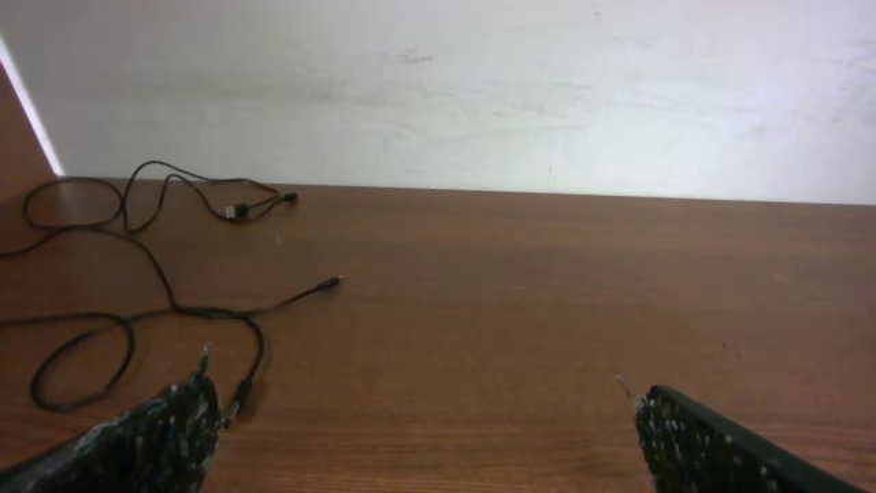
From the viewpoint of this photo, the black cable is 0.51 m away.
